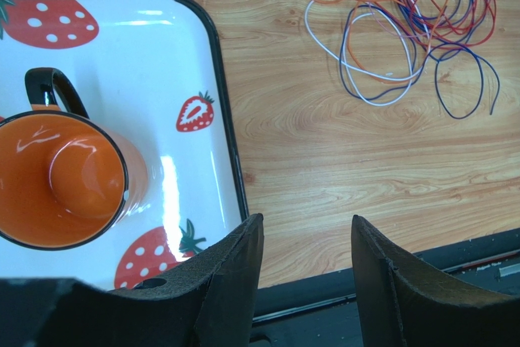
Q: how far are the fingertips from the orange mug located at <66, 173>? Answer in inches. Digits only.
9.5
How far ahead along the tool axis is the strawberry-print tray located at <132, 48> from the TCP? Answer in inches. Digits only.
7.7
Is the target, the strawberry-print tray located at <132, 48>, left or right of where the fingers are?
left
